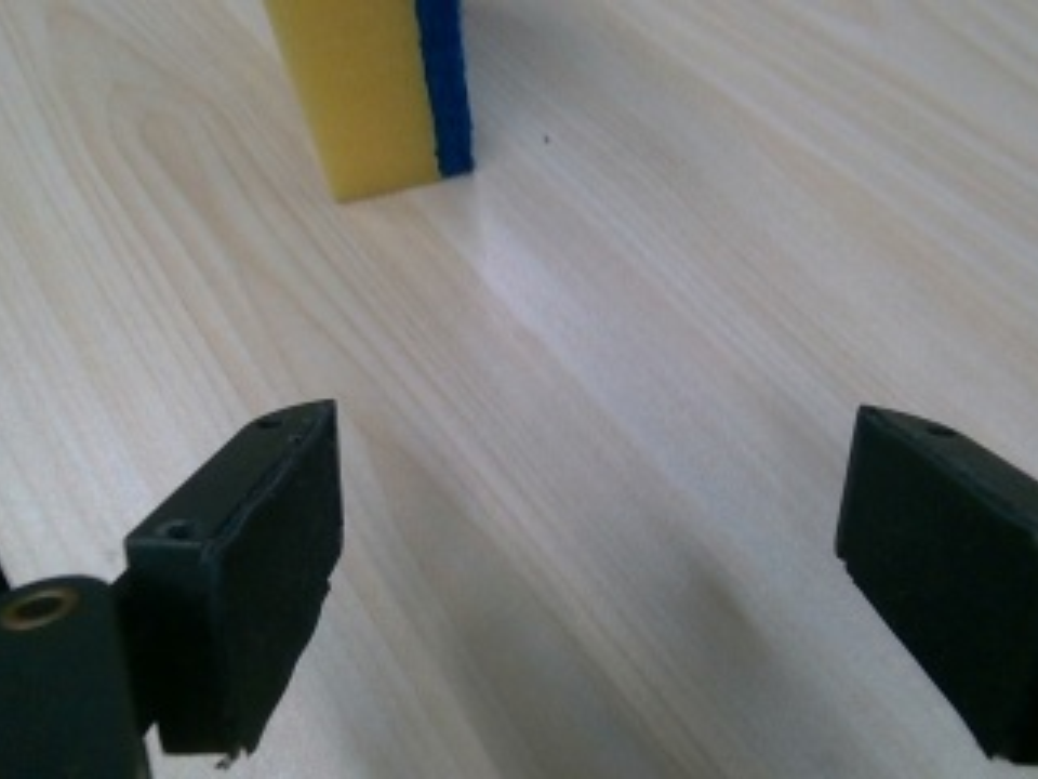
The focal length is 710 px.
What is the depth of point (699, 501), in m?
0.132
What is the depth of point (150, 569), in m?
0.062
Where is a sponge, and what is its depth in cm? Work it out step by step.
Position in the image: (371, 50)
Endpoints: (301, 101), (466, 86)
Size in the image = √((466 - 301)² + (101 - 86)²) = 166 px
True size ≈ 3.2 cm
Depth = focal length · true size / size in the image = 710 · 3.2 / 166 = 13.7 cm
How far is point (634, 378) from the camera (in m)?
0.143
